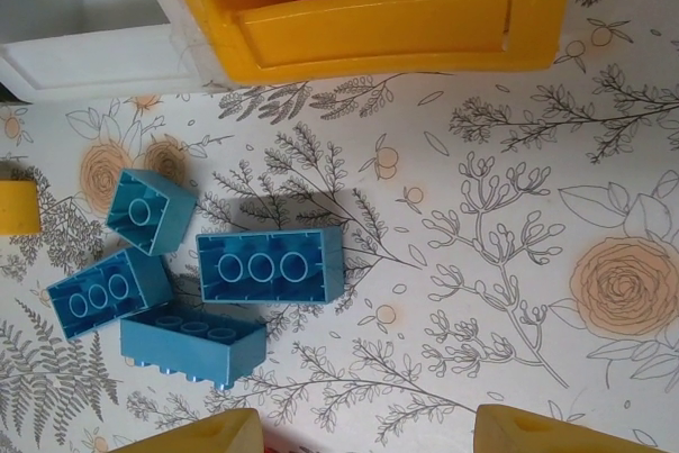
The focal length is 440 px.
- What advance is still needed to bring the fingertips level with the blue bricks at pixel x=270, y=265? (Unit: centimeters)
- ~10.9 centimeters
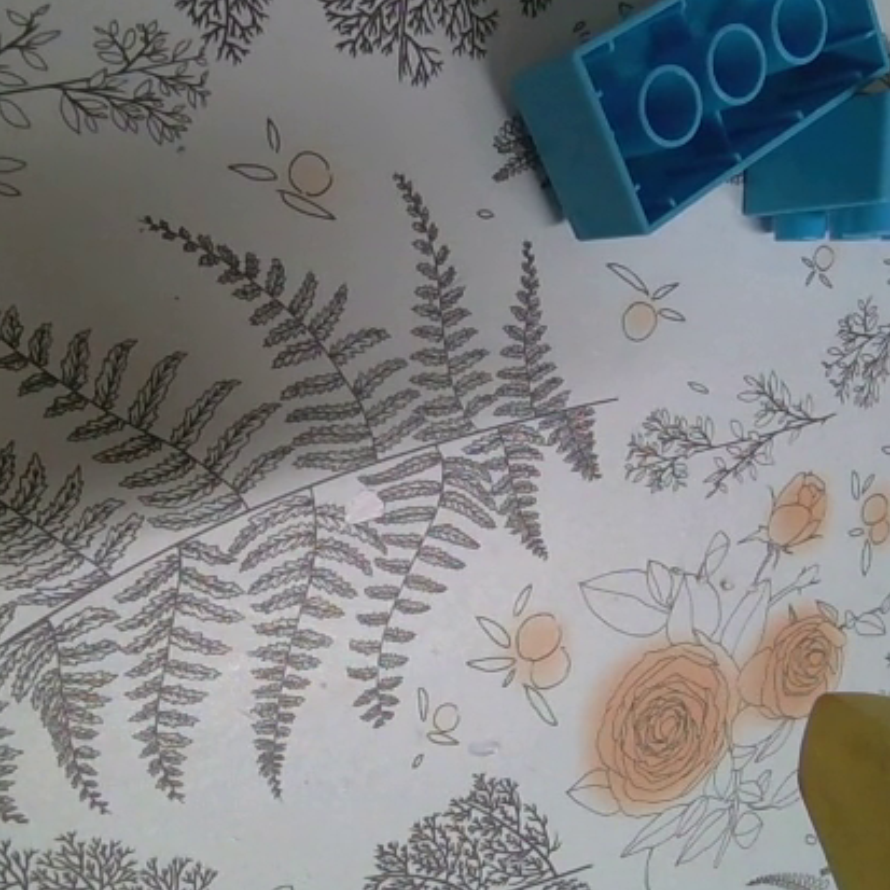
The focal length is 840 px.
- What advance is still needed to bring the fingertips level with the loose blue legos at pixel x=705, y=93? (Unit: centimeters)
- ~8.4 centimeters
